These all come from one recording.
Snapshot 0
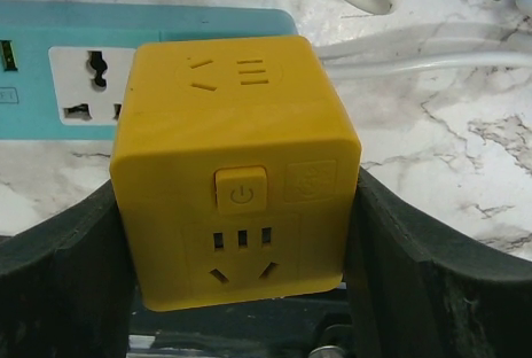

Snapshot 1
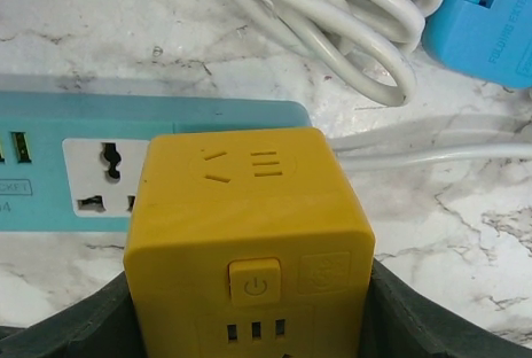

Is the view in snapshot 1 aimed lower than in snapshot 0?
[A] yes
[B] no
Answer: [B]
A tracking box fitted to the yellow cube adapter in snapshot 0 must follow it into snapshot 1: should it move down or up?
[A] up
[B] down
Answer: [B]
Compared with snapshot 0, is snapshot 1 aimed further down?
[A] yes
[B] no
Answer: [B]
